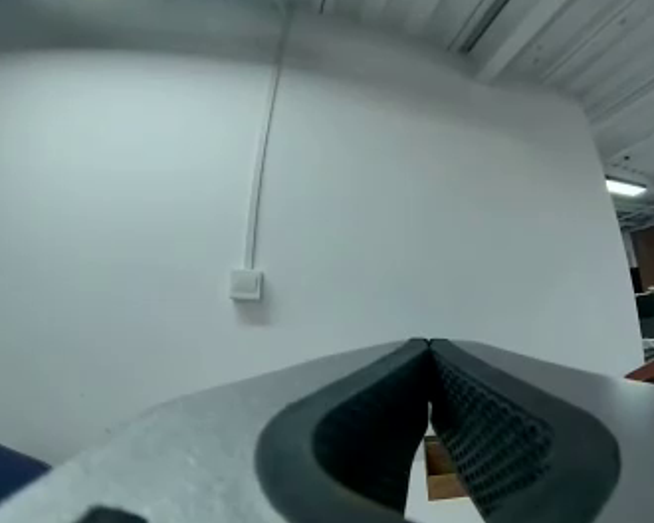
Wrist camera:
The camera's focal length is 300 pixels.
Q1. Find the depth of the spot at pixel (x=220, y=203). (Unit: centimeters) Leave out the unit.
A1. 98.8

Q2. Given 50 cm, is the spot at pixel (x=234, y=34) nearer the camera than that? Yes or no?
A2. no

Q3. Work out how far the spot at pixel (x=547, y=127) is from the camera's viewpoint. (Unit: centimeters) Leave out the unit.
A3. 126.1

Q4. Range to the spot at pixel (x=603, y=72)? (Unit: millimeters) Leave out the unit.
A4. 1086

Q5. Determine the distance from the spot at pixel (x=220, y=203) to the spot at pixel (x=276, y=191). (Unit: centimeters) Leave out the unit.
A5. 18.3

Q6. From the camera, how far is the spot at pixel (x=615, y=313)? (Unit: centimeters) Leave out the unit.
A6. 111.8

